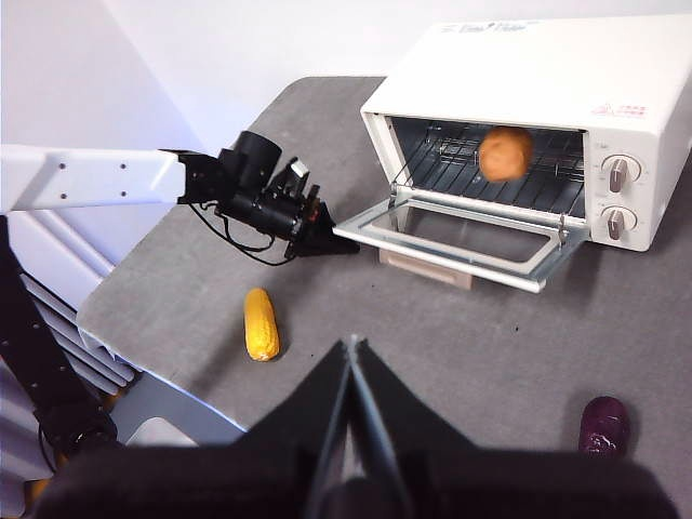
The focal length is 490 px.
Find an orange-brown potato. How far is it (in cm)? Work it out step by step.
Location: (505, 150)
Endpoints: (479, 154), (531, 154)
Span in pixels = 531 - 479 = 52 px
Real span ≈ 6.0 cm
Depth = focal length × real span / span in pixels = 490 × 6.0 / 52 = 56.5 cm
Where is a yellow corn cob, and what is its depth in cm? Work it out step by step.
Location: (261, 324)
Endpoints: (244, 325), (275, 323)
Span in pixels = √((275 - 244)² + (325 - 323)²) = 31 px
Real span ≈ 4.3 cm
Depth = focal length × real span / span in pixels = 490 × 4.3 / 31 = 68.0 cm
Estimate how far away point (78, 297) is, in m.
1.597
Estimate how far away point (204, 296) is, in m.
0.835
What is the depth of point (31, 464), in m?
1.631
